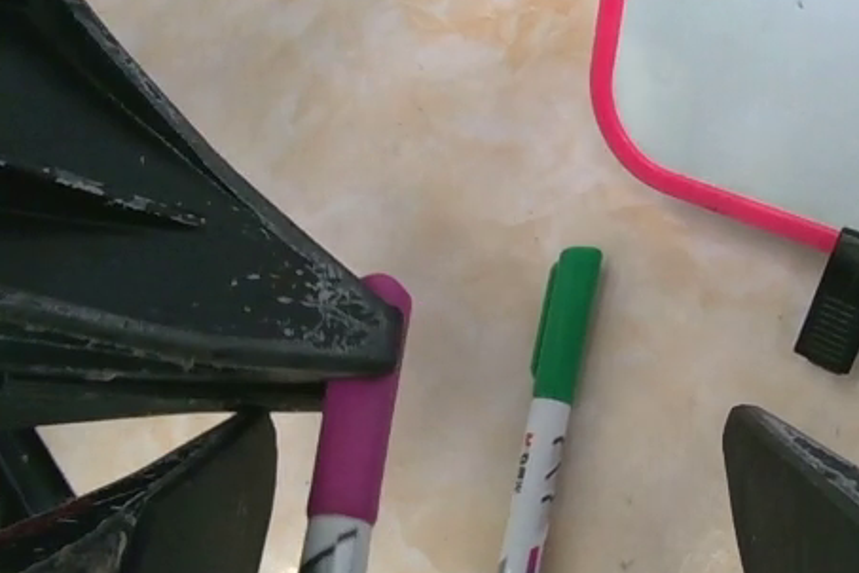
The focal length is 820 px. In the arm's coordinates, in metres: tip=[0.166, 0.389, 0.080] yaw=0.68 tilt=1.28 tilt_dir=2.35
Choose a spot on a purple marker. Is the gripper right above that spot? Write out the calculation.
Purple marker: pixel (361, 399)
Spot straight below the gripper: (590, 488)
Offset right in the picture ≈ -0.015 m
Offset up in the picture ≈ -0.002 m
Picture right, in the arm's axes = (cos(yaw), sin(yaw)) = (cos(0.68), sin(0.68)) = (0.778, 0.629)
Picture up, in the arm's axes = (-sin(yaw), cos(yaw)) = (-0.629, 0.778)
Move = offset right × picture right + offset up × picture up = -0.015 × (0.778, 0.629) + (-0.002) × (-0.629, 0.778) = (-0.010, -0.011) m
Target = tip + move = (0.166, 0.389) + (-0.010, -0.011) = (0.156, 0.378) m
Length of the move = √((-0.010)² + (-0.011)²) = 0.015 m
Lined up (within 0.02 m)? 0.015 < 0.02, so yes
